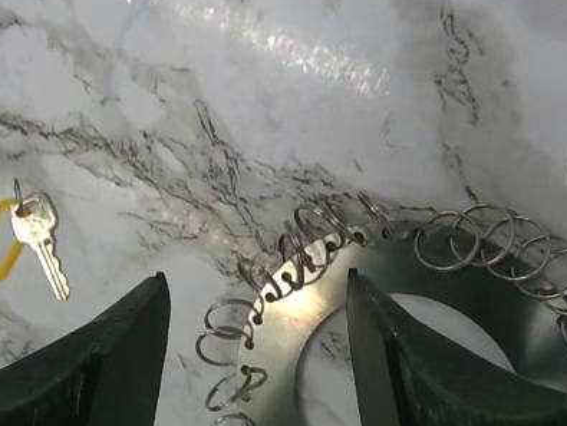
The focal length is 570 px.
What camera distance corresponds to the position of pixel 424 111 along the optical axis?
0.666 feet

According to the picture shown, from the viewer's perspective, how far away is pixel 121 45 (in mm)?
248

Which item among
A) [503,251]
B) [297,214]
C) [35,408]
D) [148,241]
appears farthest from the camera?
[148,241]

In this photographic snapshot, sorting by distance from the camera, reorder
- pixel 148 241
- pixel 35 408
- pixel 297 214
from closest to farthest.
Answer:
pixel 35 408
pixel 297 214
pixel 148 241

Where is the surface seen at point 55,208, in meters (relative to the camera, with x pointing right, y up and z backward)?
(-0.110, 0.002, -0.271)

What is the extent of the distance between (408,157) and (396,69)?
0.032 meters

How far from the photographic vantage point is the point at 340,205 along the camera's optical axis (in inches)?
8.57

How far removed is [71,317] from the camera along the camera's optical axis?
10.75 inches

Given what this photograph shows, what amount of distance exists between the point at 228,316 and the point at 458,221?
10.3cm

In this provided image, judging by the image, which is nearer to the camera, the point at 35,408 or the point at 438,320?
the point at 35,408

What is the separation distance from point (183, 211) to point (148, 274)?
0.114 feet

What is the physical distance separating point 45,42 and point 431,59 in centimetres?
17.8

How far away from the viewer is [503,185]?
0.195 metres

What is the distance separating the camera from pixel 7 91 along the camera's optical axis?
0.275m

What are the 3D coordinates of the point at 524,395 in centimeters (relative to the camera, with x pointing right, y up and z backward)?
(3.1, -2.4, -7.3)

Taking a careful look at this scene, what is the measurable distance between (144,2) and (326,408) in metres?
0.187

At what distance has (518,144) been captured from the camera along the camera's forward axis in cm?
19.2

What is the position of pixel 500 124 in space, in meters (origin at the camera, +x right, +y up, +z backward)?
(0.075, 0.031, -0.194)

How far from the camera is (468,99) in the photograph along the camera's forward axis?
19.7cm

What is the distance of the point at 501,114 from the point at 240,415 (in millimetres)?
160

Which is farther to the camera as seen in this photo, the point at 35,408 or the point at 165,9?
the point at 165,9

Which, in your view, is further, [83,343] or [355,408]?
[355,408]

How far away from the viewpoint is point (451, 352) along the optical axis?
0.094 m
